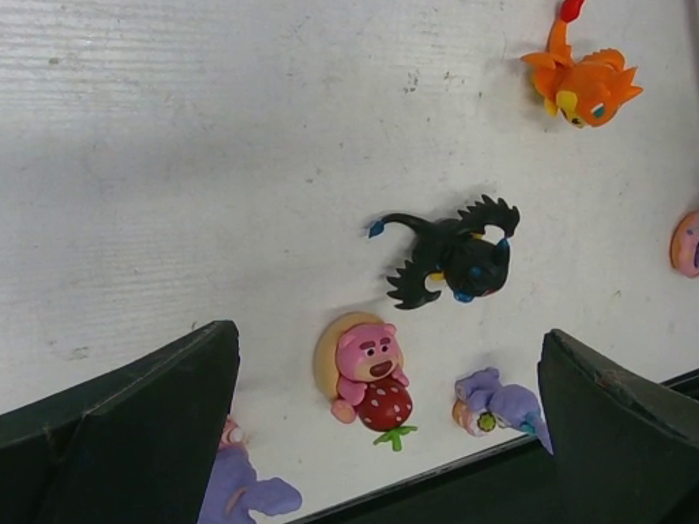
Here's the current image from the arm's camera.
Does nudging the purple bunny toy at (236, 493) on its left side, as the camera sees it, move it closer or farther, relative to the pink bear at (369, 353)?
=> Closer
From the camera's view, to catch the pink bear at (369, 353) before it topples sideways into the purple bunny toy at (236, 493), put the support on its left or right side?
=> Left
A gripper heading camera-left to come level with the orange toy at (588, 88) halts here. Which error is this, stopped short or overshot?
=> Overshot
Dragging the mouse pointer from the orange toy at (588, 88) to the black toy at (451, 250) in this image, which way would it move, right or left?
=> Left
